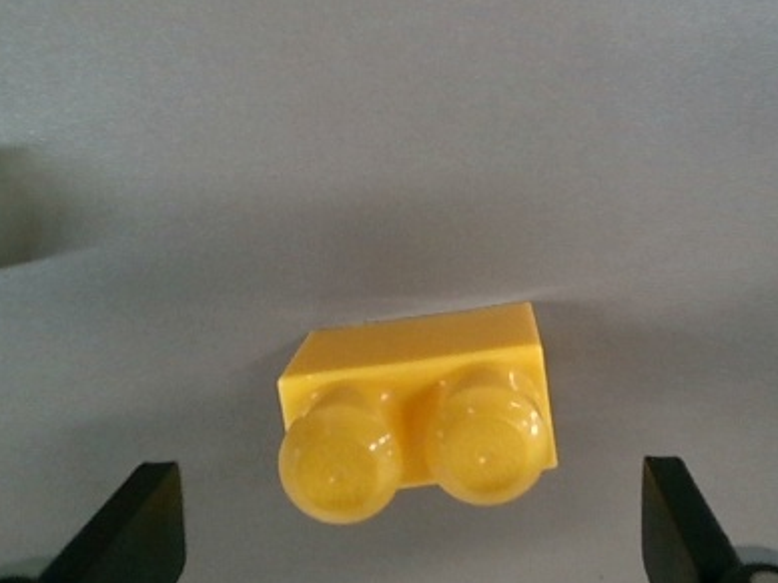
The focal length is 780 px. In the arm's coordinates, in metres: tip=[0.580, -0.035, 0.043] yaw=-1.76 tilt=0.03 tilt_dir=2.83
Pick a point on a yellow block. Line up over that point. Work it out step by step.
Yellow block: pixel (400, 403)
Going straight down, the gripper lands at: (418, 464)
Error right in the picture ≈ -0.005 m
Error up in the picture ≈ 0.008 m
Picture right, in the arm's axes = (cos(yaw), sin(yaw)) = (cos(-1.76), sin(-1.76)) = (-0.188, -0.982)
Picture up, in the arm's axes = (-sin(yaw), cos(yaw)) = (0.982, -0.188)
Move = error right · picture right + error up · picture up = -0.005 · (-0.188, -0.982) + 0.008 · (0.982, -0.188) = (0.009, 0.003) m
New position = tip + move = (0.580, -0.035) + (0.009, 0.003) = (0.589, -0.032) m
Length of the move = √(0.009² + 0.003²) = 0.009 m
Lined up before moving (within 0.02 m)? 0.009 < 0.02, so yes
